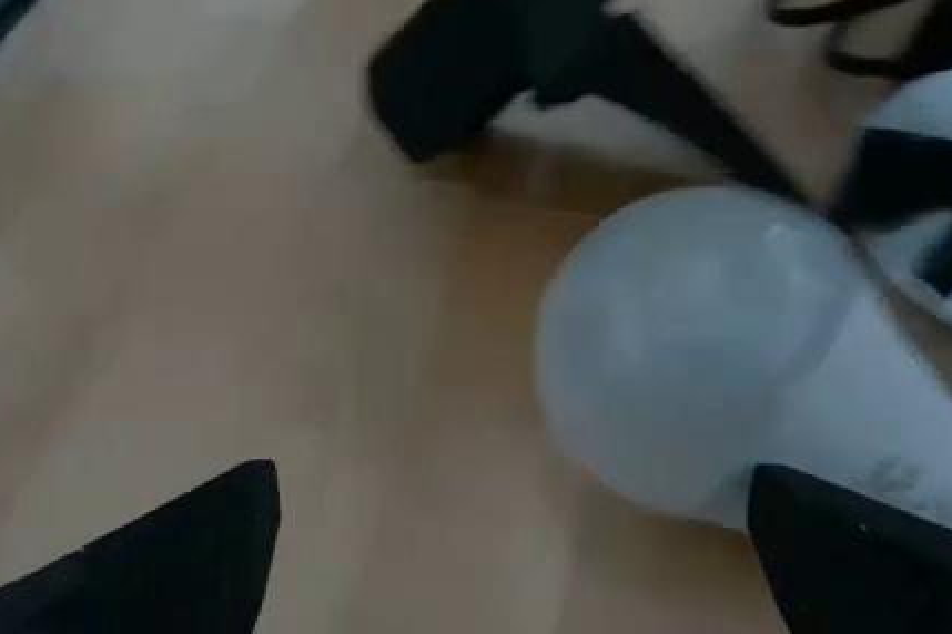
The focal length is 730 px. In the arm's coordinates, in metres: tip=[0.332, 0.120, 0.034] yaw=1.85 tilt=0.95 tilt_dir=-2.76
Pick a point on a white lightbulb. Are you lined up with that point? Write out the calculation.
White lightbulb: pixel (728, 382)
Spot straight below the gripper: (524, 573)
Offset right in the image ~ 0.032 m
Offset up in the image ~ 0.010 m
Image right, in the arm's axes = (cos(yaw), sin(yaw)) = (cos(1.85), sin(1.85)) = (-0.276, 0.961)
Image up, in the arm's axes = (-sin(yaw), cos(yaw)) = (-0.961, -0.276)
Move = offset right * image right + offset up * image up = 0.032 * (-0.276, 0.961) + 0.010 * (-0.961, -0.276) = (-0.018, 0.028) m
New position = tip + move = (0.332, 0.120) + (-0.018, 0.028) = (0.314, 0.148) m
Distance to move = sqrt((-0.018)**2 + 0.028**2) = 0.033 m
Lined up (within 0.02 m)? 0.033 >= 0.02, so no
